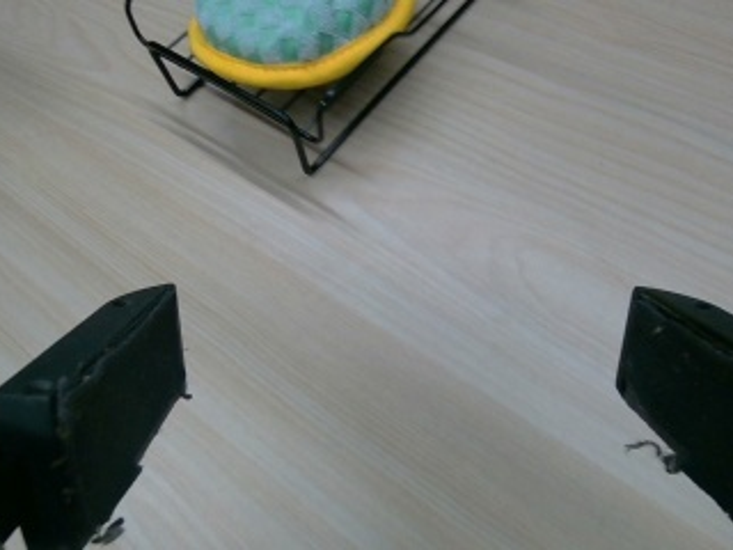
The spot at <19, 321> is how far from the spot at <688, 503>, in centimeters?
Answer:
31.7 centimeters.
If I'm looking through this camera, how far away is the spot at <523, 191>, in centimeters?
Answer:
25.8 centimeters.
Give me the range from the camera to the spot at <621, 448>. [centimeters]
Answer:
20.3 centimeters.
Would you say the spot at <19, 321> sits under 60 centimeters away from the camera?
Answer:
Yes.
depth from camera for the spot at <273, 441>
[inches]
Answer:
8.5 inches.
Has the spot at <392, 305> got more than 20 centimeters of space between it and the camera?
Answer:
Yes.
